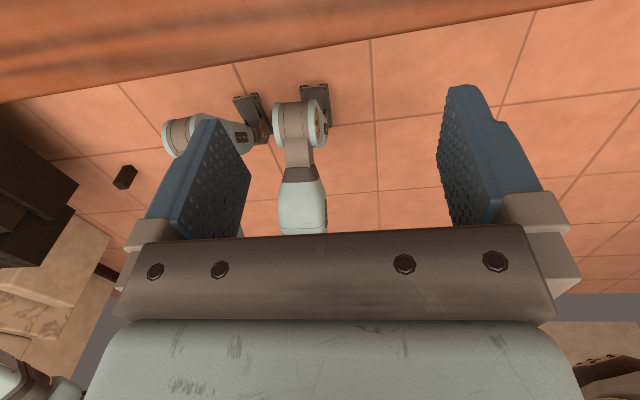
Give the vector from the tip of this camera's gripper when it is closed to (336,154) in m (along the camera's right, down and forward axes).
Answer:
(0.084, -0.219, 1.430)

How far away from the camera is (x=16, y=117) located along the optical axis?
1.457 meters

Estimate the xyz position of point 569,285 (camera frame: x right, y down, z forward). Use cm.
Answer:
(5.4, 1.9, 6.3)

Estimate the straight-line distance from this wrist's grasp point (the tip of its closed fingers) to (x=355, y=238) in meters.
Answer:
0.071

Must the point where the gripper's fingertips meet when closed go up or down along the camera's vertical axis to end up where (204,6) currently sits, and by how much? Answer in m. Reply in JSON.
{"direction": "up", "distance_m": 0.175}

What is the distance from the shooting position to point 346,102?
1.292 m

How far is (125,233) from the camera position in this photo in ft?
7.992

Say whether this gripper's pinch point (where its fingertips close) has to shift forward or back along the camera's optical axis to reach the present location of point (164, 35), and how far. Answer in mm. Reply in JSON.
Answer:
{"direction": "forward", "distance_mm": 199}

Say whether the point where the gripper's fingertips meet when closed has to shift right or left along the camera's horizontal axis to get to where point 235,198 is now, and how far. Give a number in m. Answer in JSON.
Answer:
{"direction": "left", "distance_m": 0.044}

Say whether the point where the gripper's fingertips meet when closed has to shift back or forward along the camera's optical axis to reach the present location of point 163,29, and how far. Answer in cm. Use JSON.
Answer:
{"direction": "forward", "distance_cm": 19.4}

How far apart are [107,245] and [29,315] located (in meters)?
0.641

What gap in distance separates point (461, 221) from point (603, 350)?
17.619ft

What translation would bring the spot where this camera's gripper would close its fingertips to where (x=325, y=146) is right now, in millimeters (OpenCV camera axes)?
(23, -254, 1386)

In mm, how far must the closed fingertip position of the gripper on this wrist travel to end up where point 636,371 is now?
359

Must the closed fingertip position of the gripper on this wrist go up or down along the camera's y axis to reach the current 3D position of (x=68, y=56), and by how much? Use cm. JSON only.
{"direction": "up", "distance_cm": 14.9}

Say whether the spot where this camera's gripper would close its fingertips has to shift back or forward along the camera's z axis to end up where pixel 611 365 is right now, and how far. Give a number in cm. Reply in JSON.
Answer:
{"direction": "forward", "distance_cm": 14.5}

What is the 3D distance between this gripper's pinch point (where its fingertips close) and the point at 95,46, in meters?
0.378

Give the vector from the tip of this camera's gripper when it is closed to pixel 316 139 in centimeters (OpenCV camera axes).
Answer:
(-1.5, -14.1, 67.1)

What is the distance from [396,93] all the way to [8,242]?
179.8 centimetres

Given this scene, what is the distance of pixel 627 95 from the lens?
119.8cm
